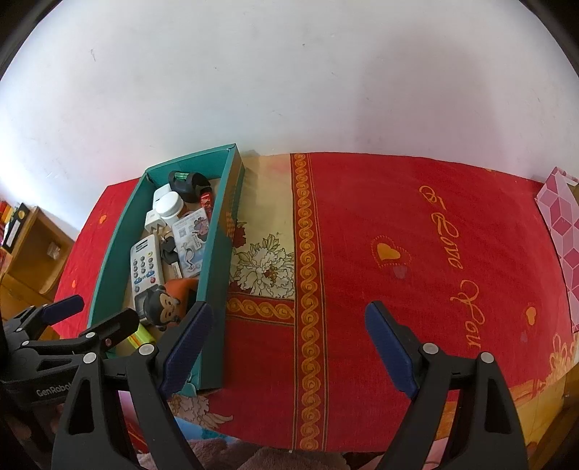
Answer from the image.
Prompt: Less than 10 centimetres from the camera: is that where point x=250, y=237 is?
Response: No

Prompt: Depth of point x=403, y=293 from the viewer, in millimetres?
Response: Roughly 207 millimetres

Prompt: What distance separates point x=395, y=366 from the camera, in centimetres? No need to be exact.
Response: Roughly 7 centimetres

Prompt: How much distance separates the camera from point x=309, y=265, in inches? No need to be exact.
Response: Roughly 9 inches

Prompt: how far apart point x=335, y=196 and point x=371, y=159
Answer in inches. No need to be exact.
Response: Roughly 4 inches

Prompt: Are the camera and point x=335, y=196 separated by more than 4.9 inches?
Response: Yes

